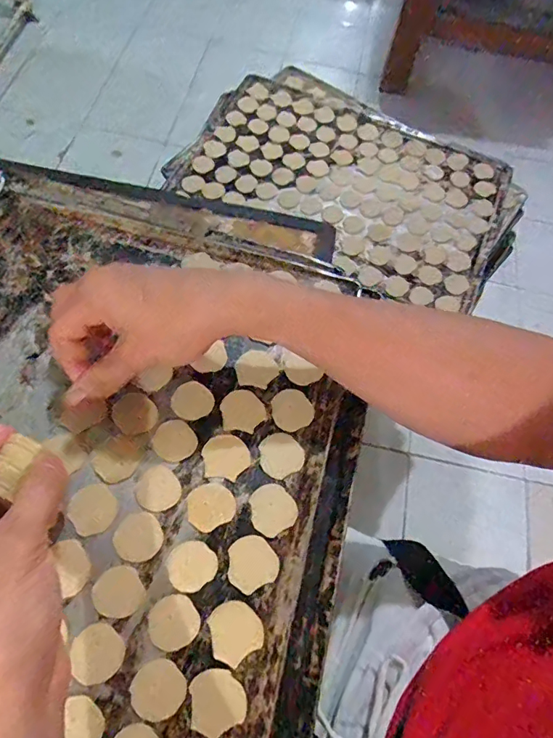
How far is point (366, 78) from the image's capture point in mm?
2124

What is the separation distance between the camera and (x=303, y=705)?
0.29 metres

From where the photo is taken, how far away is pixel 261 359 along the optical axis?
1.221ft

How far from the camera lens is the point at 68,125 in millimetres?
1847

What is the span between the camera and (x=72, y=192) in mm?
418

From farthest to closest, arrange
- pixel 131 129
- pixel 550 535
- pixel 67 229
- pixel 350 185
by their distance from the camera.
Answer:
pixel 131 129 > pixel 550 535 > pixel 350 185 > pixel 67 229

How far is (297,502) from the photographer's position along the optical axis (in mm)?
322

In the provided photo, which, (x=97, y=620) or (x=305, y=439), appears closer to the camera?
(x=97, y=620)

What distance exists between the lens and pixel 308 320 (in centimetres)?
29.2

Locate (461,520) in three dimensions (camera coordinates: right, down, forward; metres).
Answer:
(0.483, 0.396, 1.222)

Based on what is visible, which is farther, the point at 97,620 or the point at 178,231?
the point at 178,231

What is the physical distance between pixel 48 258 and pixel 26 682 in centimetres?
31.5

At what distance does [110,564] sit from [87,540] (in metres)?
0.02

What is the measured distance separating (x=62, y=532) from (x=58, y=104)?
2.02m

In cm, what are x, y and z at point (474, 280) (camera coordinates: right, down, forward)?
(27.1, -12.0, 63.8)

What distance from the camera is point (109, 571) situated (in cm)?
30.0

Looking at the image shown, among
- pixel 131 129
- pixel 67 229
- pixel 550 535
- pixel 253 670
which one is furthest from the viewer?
pixel 131 129

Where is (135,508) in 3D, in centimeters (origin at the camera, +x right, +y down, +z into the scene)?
(-9.6, 9.5, 31.6)

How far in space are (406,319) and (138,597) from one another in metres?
0.25

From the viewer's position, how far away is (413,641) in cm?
37.8

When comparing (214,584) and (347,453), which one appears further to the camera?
(347,453)

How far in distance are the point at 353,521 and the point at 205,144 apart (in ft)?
3.29

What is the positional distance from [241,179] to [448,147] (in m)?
0.34
